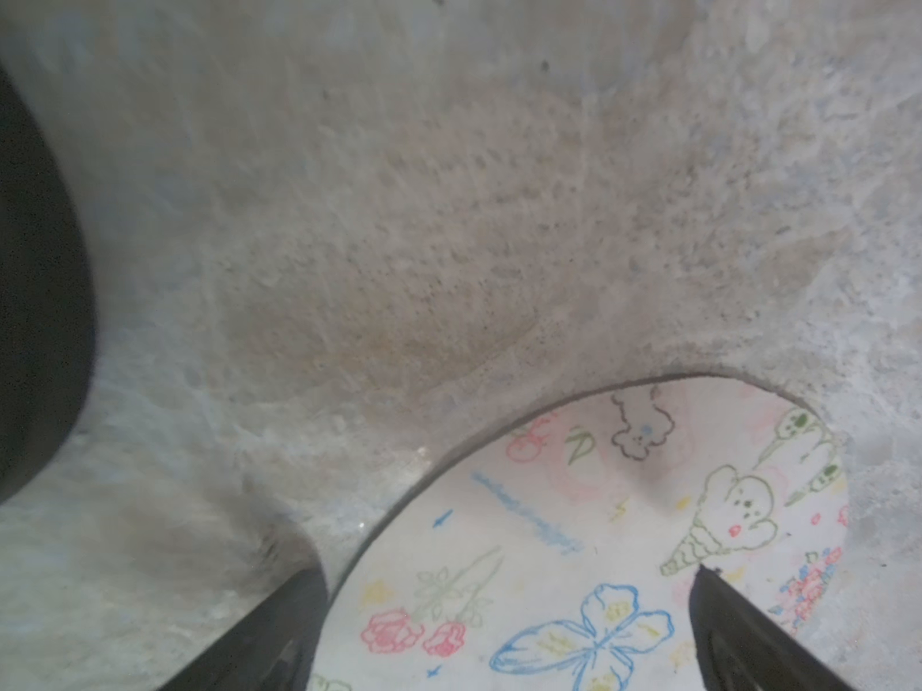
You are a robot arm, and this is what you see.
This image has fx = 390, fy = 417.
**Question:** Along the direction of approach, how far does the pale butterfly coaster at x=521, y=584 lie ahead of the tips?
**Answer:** 0.9 centimetres.

